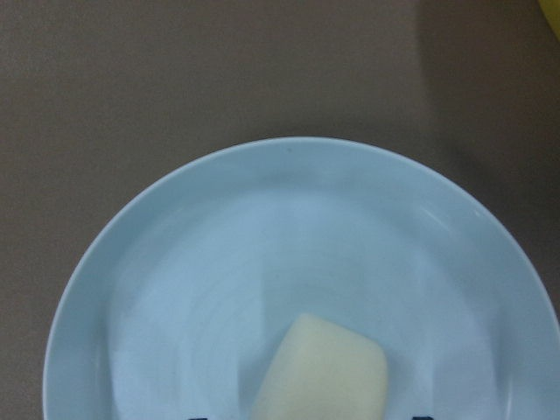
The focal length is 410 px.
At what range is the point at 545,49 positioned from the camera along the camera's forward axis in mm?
158

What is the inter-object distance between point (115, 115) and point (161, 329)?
0.087 metres

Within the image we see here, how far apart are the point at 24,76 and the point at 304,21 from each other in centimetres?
11.5

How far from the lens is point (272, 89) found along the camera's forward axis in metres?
0.161

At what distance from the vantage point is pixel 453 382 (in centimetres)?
15.6

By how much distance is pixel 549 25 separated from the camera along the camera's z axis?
158 mm

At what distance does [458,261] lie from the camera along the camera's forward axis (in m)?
0.151

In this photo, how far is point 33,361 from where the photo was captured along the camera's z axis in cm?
16.5

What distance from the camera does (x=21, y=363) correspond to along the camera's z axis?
0.166 metres

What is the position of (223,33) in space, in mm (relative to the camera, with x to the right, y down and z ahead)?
(-23, -71, 161)

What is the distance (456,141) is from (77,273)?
149mm

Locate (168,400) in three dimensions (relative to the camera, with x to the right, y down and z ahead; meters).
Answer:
(-0.044, 0.074, 0.159)

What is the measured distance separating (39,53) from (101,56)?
1.01 inches

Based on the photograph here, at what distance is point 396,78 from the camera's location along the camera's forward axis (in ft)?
0.524

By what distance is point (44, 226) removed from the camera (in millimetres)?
164

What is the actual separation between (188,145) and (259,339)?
0.082 meters

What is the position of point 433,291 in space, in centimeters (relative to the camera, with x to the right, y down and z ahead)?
(5.9, 3.0, 15.6)

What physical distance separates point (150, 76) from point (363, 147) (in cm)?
9.0
